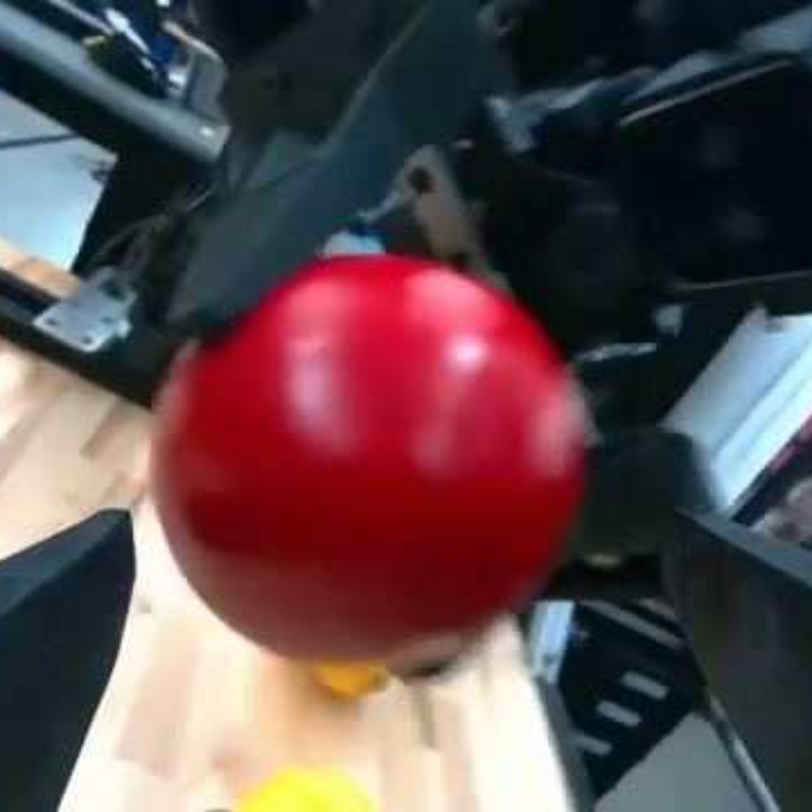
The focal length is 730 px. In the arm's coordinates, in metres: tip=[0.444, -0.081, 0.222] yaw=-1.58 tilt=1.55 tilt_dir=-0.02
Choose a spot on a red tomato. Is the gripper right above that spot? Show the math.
Red tomato: pixel (368, 447)
Spot straight below the gripper: (405, 540)
Error right in the image ~ -0.015 m
Error up in the image ~ -0.009 m, ignoring height (the point only appears above the landing spot because of the viewpoint)
Image right, in the arm's axes = (cos(yaw), sin(yaw)) = (cos(-1.58), sin(-1.58)) = (-0.009, -1.000)
Image up, in the arm's axes = (-sin(yaw), cos(yaw)) = (1.000, -0.009)
Move = error right * image right + error up * image up = -0.015 * (-0.009, -1.000) + (-0.009) * (1.000, -0.009) = (-0.009, 0.015) m
Target = tip + move = (0.444, -0.081) + (-0.009, 0.015) = (0.435, -0.066) m
Length of the move = sqrt((-0.009)**2 + 0.015**2) = 0.017 m
Lined up (within 0.02 m)? 0.017 < 0.02, so yes
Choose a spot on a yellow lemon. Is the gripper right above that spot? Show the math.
Yellow lemon: pixel (343, 686)
Spot straight below the gripper: (405, 540)
Error right in the image ~ 0.109 m, ignoring height (the point only appears left of the landing spot because of the viewpoint)
Error up in the image ~ 0.224 m, ignoring height (the point only appears below the landing spot because of the viewpoint)
Image right, in the arm's axes = (cos(yaw), sin(yaw)) = (cos(-1.58), sin(-1.58)) = (-0.009, -1.000)
Image up, in the arm's axes = (-sin(yaw), cos(yaw)) = (1.000, -0.009)
Move = error right * image right + error up * image up = 0.109 * (-0.009, -1.000) + 0.224 * (1.000, -0.009) = (0.223, -0.111) m
Target = tip + move = (0.444, -0.081) + (0.223, -0.111) = (0.667, -0.192) m
Length of the move = sqrt(0.223**2 + (-0.111)**2) = 0.249 m
Lined up (within 0.02 m)? 0.249 >= 0.02, so no
